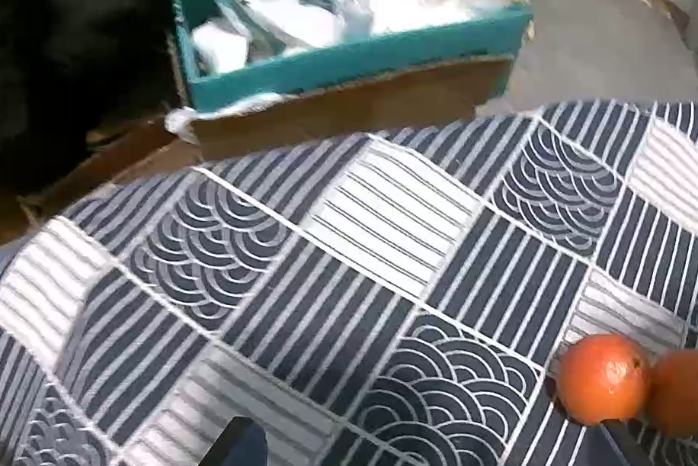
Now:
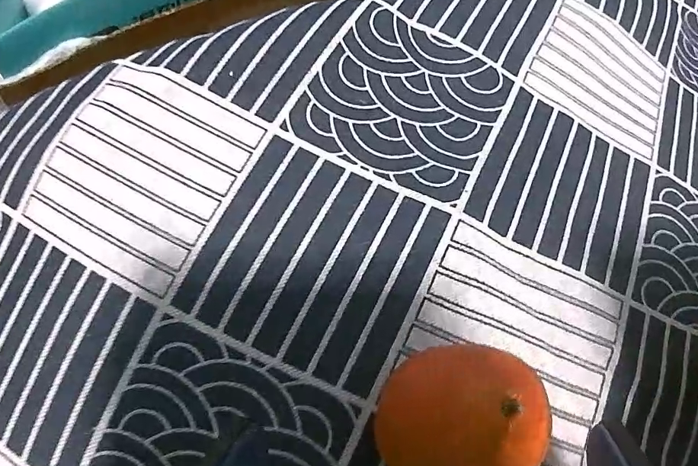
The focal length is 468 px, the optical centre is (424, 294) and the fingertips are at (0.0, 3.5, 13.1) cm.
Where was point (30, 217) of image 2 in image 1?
[311, 233]
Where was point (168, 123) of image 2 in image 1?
[417, 188]
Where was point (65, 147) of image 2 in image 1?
[343, 190]
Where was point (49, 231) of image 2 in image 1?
[328, 245]
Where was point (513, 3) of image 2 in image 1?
[622, 124]
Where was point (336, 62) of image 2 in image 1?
[520, 163]
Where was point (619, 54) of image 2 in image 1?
[688, 161]
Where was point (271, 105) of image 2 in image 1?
[482, 186]
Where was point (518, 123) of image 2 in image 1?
[625, 210]
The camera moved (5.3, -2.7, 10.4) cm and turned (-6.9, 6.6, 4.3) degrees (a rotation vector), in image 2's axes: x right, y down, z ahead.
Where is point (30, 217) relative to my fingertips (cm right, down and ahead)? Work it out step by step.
In image 1: (311, 233)
Lens distortion: too large to triangulate
Depth by eye ≈ 12.3 cm
Right of the camera ≈ -14.2 cm
Down from the camera ≈ -2.8 cm
From the fingertips = (right, down, depth) − fingertips = (-14.2, -2.8, 12.3) − (0.0, 3.5, 13.1) = (-14.2, -6.3, -0.8) cm
Between the fingers? no
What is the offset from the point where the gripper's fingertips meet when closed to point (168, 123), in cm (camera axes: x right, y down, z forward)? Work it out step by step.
In image 1: (417, 188)
Lens distortion: too large to triangulate
Depth by eye ≈ 14.1 cm
Right of the camera ≈ -9.1 cm
Down from the camera ≈ -6.1 cm
From the fingertips = (right, down, depth) − fingertips = (-9.1, -6.1, 14.1) − (0.0, 3.5, 13.1) = (-9.1, -9.6, 1.0) cm
Between the fingers? no
